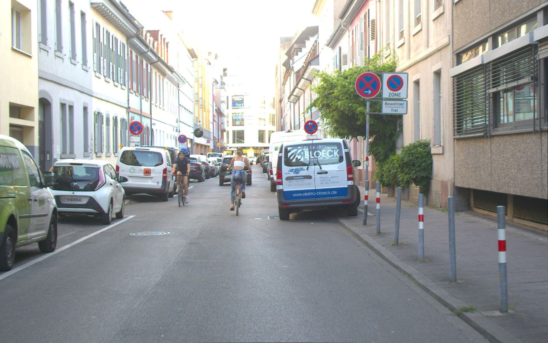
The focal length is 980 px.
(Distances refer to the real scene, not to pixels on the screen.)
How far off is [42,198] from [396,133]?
19.4m

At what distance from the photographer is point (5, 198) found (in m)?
12.5

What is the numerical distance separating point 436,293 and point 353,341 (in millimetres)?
3065

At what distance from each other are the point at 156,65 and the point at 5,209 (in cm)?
5105

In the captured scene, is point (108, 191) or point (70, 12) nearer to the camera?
point (108, 191)

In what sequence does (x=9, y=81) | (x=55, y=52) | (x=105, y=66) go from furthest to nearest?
(x=105, y=66) → (x=55, y=52) → (x=9, y=81)

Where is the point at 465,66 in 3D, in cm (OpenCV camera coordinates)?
(439, -229, 2220)

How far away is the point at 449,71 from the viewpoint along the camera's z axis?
2495cm

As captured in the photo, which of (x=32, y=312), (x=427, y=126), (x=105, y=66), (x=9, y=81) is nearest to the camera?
(x=32, y=312)

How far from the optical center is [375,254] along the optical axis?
14902 mm

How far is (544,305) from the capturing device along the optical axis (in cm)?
919

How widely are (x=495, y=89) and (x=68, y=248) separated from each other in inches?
346

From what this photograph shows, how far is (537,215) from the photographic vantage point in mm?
17813

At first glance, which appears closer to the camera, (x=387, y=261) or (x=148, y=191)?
(x=387, y=261)

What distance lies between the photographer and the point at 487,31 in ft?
65.9

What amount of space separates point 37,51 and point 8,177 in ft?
57.6

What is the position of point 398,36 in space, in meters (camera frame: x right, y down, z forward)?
(4.49, -4.66, 34.85)

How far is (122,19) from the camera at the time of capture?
154 ft

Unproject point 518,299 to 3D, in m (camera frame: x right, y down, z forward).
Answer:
(2.41, 1.28, 9.56)

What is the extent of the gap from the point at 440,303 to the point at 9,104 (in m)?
18.6

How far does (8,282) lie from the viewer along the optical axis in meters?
11.6

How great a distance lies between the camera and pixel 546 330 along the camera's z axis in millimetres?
7989
